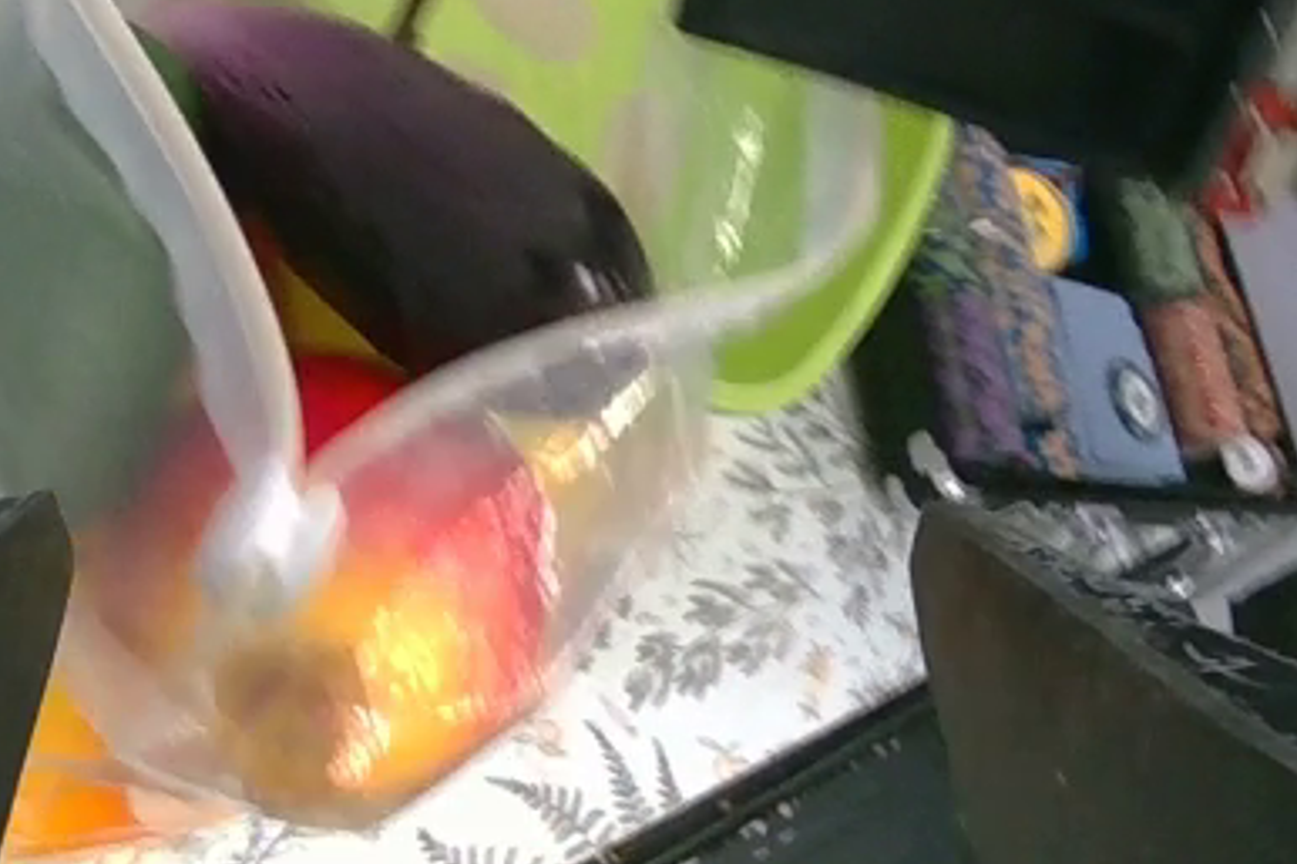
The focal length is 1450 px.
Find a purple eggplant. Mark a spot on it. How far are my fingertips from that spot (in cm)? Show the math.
Where the fingertips would meet: pixel (482, 527), depth ≈ 14.9 cm
Purple eggplant: pixel (451, 230), depth ≈ 21.9 cm
Ahead = object depth − fingertip depth = 21.9 − 14.9 = 7.0 cm
Right of the fingertips ≈ -0.6 cm
Down from the fingertips ≈ -3.6 cm
Distance = √(ahead² + right² + down²) = √(7.0² + (-0.6)² + (-3.6)²) = 7.9 cm
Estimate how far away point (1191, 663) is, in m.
0.099
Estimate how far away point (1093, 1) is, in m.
0.219
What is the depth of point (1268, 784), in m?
0.080
